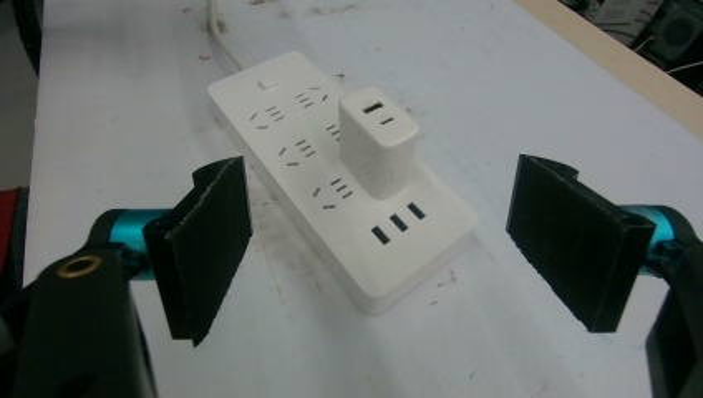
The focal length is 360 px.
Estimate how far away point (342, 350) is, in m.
0.200
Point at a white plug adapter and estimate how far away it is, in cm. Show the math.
Position in the image: (378, 128)
Edges: (379, 90), (379, 198)
Size in the image = 198 - 90 = 108 px
Real size: about 6.3 cm
Distance from the camera = focal length * real size / size in the image = 360 * 6.3 / 108 = 21.0 cm
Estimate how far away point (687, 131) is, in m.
0.302
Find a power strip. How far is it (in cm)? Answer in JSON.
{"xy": [383, 241], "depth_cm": 20.6}
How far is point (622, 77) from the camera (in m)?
0.352
